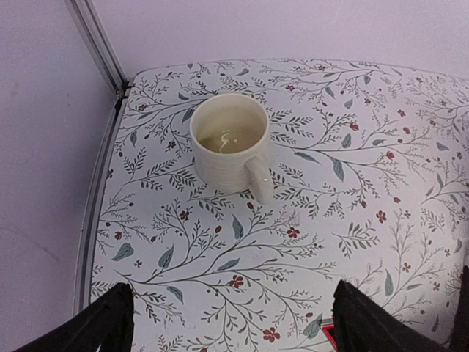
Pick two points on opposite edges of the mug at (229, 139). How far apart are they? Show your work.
Actual size: about 12.2 cm
Edges: (227, 94), (233, 192)
Size in pixels = sqrt((233 - 227)^2 + (192 - 94)^2) = 98 px
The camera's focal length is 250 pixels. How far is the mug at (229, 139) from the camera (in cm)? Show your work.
Distance from the camera = focal length * actual size / size in pixels = 250 * 12.2 / 98 = 31.1 cm
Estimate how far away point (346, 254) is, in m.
0.28
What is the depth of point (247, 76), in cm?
42.7
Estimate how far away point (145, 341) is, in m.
0.24
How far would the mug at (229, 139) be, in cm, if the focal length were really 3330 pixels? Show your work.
Distance from the camera = focal length * actual size / size in pixels = 3330 * 12.2 / 98 = 414.6 cm
